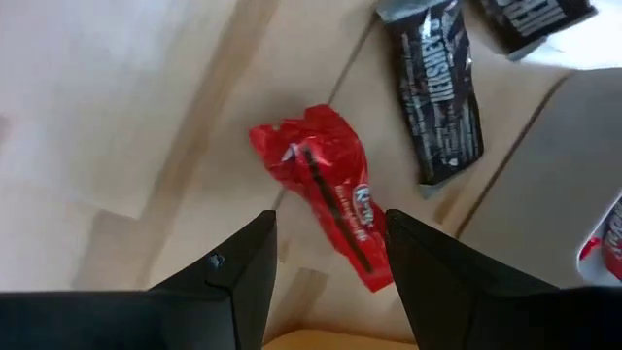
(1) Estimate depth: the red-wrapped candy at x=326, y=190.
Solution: Roughly 11.1 cm from the viewpoint.
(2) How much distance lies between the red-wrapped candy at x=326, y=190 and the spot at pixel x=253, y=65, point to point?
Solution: The distance is about 5.1 cm.
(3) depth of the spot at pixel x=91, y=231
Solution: About 11.2 cm.
